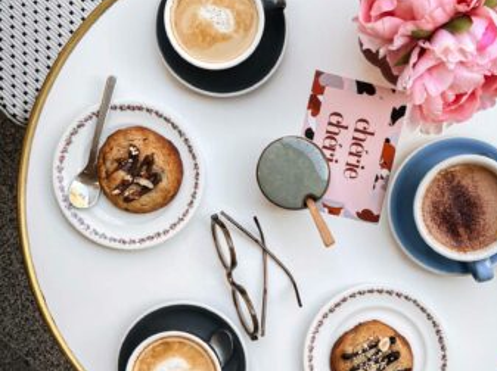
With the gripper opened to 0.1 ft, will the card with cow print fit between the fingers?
No

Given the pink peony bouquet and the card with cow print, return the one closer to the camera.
The pink peony bouquet

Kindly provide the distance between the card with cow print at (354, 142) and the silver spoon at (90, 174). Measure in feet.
0.9 ft

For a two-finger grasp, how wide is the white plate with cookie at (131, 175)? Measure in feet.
0.5 ft

